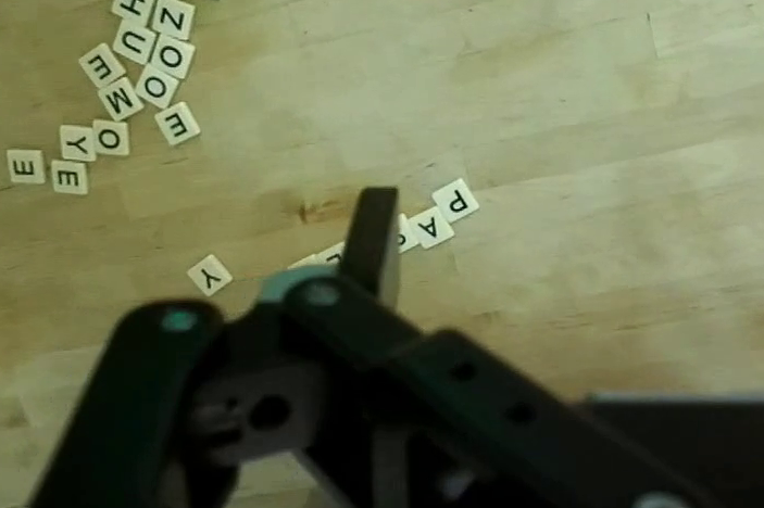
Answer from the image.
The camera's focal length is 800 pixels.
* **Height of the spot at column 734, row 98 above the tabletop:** 0.0 inches.
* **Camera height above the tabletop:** 15.1 inches.
